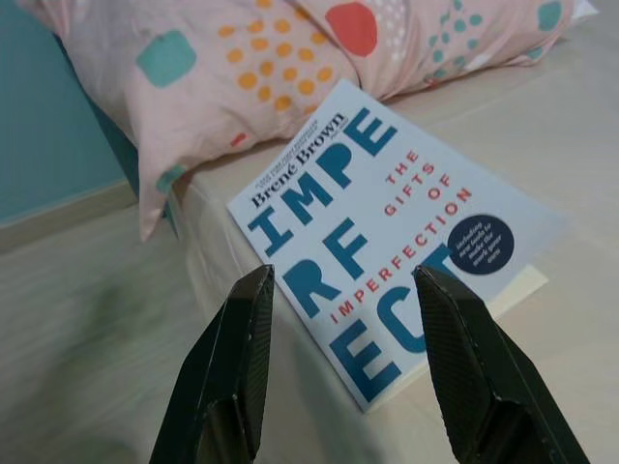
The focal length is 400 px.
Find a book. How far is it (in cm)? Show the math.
Location: (386, 232)
Opposite edges: (285, 295), (471, 161)
Apparent size = √((471 - 285)² + (295 - 161)²) = 229 px
True size ≈ 14.6 cm
Depth = focal length × true size / apparent size = 400 × 14.6 / 229 = 25.5 cm
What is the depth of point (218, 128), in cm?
35.1
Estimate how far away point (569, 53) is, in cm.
53.2
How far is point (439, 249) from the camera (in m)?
0.230
